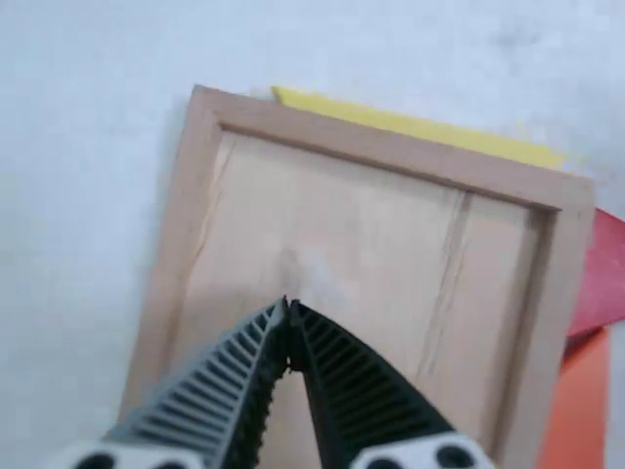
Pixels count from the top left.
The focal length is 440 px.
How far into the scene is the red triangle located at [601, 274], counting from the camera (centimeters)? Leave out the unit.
15.0
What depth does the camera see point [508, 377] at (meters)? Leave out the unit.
0.148
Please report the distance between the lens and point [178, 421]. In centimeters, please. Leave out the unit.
8.5
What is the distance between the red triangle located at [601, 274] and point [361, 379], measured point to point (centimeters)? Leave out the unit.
10.4
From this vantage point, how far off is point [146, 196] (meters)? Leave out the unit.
0.159
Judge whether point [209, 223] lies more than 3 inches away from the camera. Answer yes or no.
Yes
